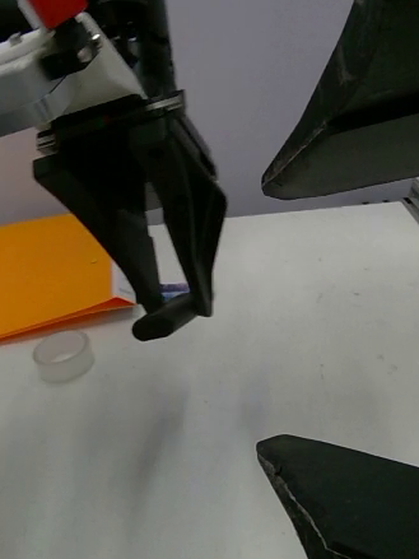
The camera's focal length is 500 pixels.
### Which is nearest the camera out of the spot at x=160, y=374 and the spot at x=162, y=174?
spot at x=162, y=174

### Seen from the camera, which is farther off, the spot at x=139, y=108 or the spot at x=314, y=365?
spot at x=314, y=365

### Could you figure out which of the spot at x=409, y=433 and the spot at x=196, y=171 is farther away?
spot at x=409, y=433

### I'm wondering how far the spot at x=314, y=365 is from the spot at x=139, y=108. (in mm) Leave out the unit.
250

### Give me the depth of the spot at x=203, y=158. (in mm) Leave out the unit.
280

